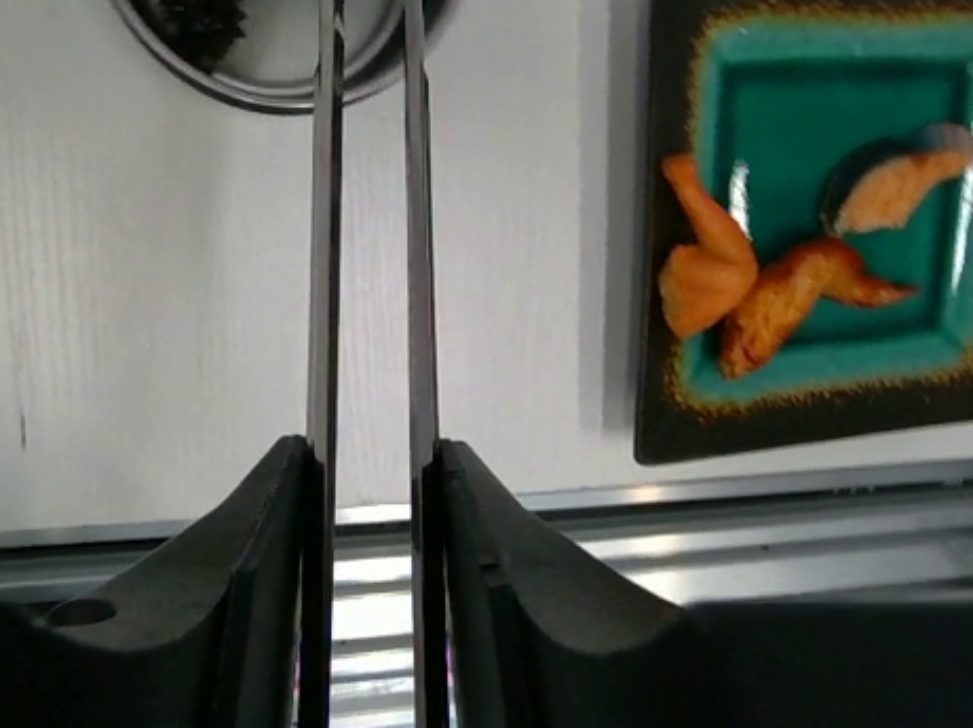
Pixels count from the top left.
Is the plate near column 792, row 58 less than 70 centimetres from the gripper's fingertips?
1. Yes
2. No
1. Yes
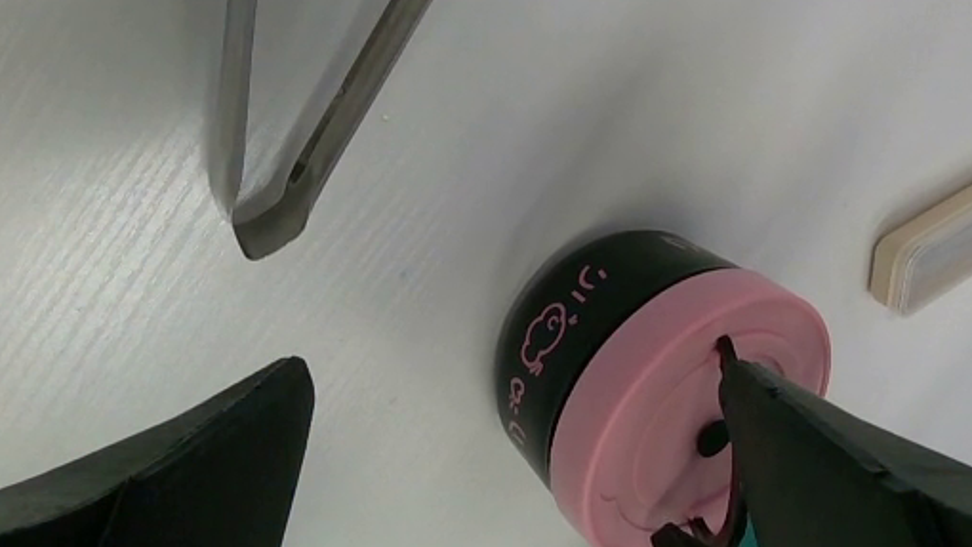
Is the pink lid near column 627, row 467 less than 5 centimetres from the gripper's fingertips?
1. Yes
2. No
2. No
